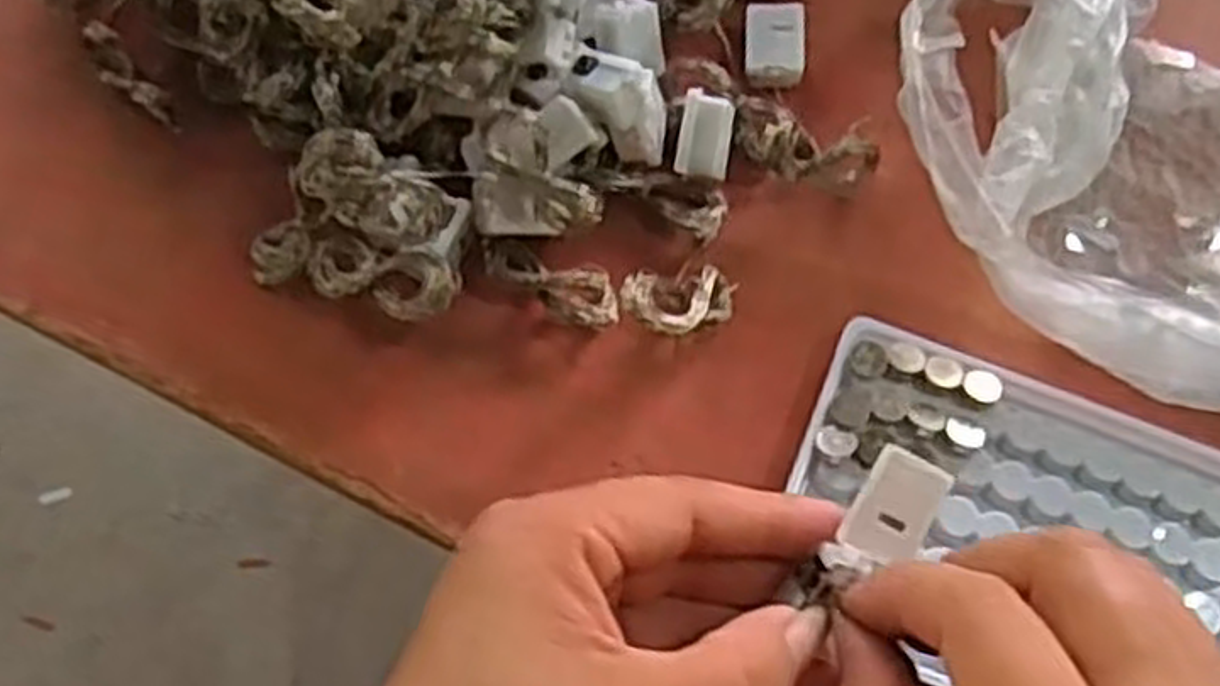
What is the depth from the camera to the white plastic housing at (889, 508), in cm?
29.6
